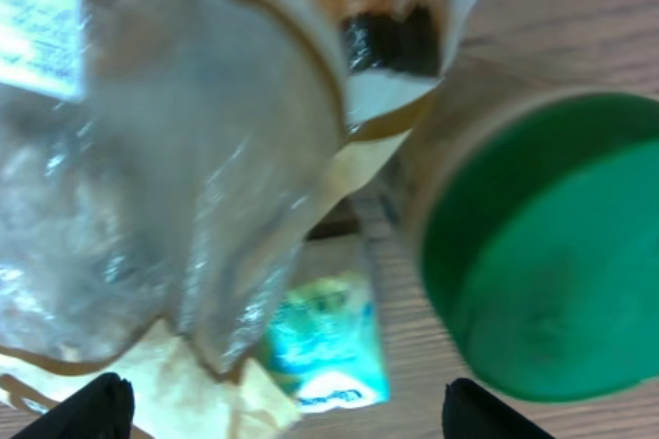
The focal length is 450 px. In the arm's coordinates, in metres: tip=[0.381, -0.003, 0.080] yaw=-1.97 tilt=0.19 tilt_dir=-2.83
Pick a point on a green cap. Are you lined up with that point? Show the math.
Green cap: pixel (583, 256)
Where the gripper would land: (270, 207)
Error right in the image ≈ 0.052 m
Error up in the image ≈ 0.033 m (measured parallel to the ground, though from here the point appears below the landing spot)
Image right, in the arm's axes = (cos(yaw), sin(yaw)) = (cos(-1.97), sin(-1.97)) = (-0.389, -0.921)
Image up, in the arm's axes = (-sin(yaw), cos(yaw)) = (0.921, -0.389)
Move = error right · image right + error up · image up = 0.052 · (-0.389, -0.921) + 0.033 · (0.921, -0.389) = (0.010, -0.061) m
Goal = tip + move = (0.381, -0.003) + (0.010, -0.061) = (0.391, -0.064) m
Length of the move = √(0.010² + (-0.061)²) = 0.062 m
Lined up (within 0.02 m)? 0.062 ≥ 0.02, so no
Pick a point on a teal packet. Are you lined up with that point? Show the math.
Teal packet: pixel (321, 359)
Where the gripper would land: (270, 207)
Error right in the image ≈ 0.016 m
Error up in the image ≈ -0.051 m
Image right, in the arm's axes = (cos(yaw), sin(yaw)) = (cos(-1.97), sin(-1.97)) = (-0.389, -0.921)
Image up, in the arm's axes = (-sin(yaw), cos(yaw)) = (0.921, -0.389)
Move = error right · image right + error up · image up = 0.016 · (-0.389, -0.921) + (-0.051) · (0.921, -0.389) = (-0.053, 0.005) m
Goal = tip + move = (0.381, -0.003) + (-0.053, 0.005) = (0.328, 0.002) m
Length of the move = √((-0.053)² + 0.005²) = 0.053 m
Lined up (within 0.02 m)? 0.053 ≥ 0.02, so no
